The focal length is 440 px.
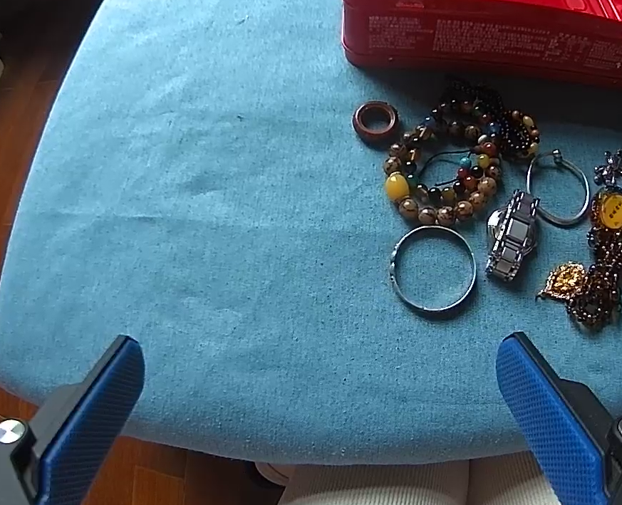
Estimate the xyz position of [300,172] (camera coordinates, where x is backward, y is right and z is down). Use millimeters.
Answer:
(-271, -7, -50)

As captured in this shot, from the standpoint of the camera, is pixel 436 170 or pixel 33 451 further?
pixel 436 170

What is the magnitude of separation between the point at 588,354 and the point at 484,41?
0.21m

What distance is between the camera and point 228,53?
1.019 feet

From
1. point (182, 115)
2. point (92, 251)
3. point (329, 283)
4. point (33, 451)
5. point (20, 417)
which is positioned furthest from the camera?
point (20, 417)

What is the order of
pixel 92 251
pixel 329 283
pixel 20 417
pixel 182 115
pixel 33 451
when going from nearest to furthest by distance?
pixel 33 451, pixel 329 283, pixel 92 251, pixel 182 115, pixel 20 417

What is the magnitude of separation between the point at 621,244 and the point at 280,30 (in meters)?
0.29

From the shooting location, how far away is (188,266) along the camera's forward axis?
25.6cm

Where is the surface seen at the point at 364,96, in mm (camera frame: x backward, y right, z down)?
(-285, 37, -106)

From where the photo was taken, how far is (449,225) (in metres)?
0.25

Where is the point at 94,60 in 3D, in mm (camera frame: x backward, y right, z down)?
(-329, -196, -167)

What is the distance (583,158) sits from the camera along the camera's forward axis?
254 millimetres

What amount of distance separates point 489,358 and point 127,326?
0.21m

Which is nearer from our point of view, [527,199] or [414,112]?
[527,199]

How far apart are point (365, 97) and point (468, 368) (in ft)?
0.61

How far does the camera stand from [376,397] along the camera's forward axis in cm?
21.9

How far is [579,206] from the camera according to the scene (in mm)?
243

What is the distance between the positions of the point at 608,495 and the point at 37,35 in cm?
166.7

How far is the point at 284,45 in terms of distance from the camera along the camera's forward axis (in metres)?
0.31

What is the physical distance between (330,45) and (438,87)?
0.292 ft

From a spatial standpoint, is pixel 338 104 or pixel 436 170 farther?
pixel 338 104

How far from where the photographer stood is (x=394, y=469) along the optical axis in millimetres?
241

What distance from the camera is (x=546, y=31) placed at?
236 millimetres
